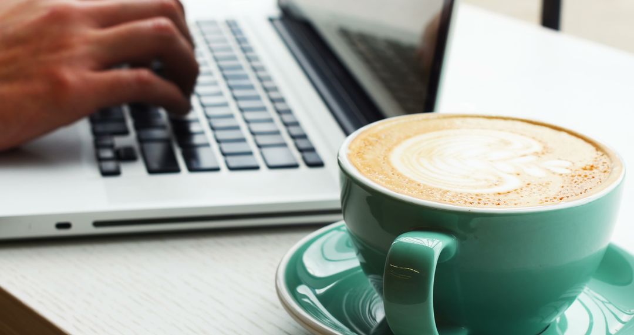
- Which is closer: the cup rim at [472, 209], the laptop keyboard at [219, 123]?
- The cup rim.
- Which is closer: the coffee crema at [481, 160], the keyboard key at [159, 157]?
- The coffee crema.
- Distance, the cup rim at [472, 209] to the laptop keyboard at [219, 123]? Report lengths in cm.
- 22.5 cm.
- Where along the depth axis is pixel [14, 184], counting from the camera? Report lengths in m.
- 0.472 m.
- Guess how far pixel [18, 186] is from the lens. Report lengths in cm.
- 47.2 cm.
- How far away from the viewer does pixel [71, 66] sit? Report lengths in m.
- 0.541 m.
